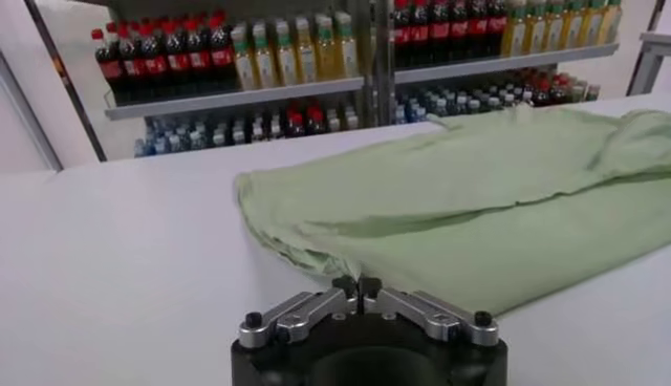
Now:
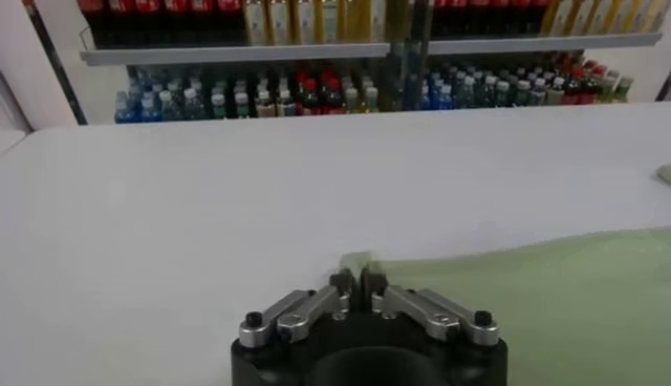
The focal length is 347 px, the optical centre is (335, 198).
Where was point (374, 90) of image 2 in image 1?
[355, 119]
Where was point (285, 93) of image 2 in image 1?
[276, 128]
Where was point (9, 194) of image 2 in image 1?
[45, 209]
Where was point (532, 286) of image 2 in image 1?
[374, 236]
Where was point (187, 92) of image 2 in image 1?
[192, 135]
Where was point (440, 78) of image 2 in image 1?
[417, 102]
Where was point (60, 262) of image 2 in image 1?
[74, 244]
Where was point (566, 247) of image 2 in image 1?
[412, 212]
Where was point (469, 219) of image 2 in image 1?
[352, 201]
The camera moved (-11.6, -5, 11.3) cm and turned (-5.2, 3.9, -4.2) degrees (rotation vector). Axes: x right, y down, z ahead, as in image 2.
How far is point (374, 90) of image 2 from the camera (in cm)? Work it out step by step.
Same point in image 1: (355, 119)
Lens distortion: small
Without the rotation = (355, 119) rotated by (5.2, -3.9, 4.2) degrees = (339, 86)
Parallax in x = 339 - 374 = -35 px
Pixels from centre = 339 - 335 = 4 px
Depth = (focal length × move right - pixels from centre × move ahead) / parallax = (347 × (-11.6) - 4 × 11.3) / (-35) = (-4025.2 - 45.2) / (-35) = -4070.4 / (-35) = 116.3 cm
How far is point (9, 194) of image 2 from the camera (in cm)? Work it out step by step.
Same point in image 1: (45, 209)
Lens distortion: small
Without the rotation = (45, 209) rotated by (5.2, -3.9, 4.2) degrees = (2, 154)
Parallax in y = 154 - 194 = -40 px
Pixels from centre = 154 - 198 = -44 px
Depth = (focal length × move down - pixels from centre × move ahead) / parallax = (347 × (-5) - (-44) × 11.3) / (-40) = (-1735 - (-497.2)) / (-40) = -1237.8 / (-40) = 30.9 cm
